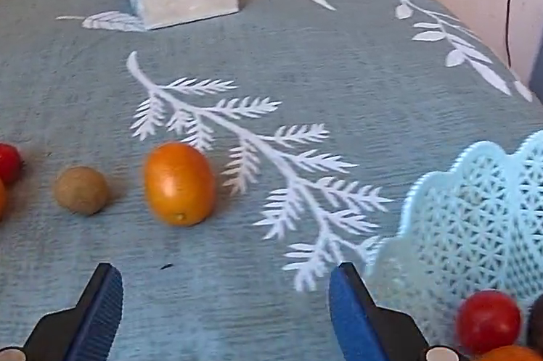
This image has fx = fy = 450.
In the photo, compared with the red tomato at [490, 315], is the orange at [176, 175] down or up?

up

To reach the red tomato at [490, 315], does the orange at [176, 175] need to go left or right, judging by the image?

right

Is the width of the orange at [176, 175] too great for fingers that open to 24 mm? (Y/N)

Y

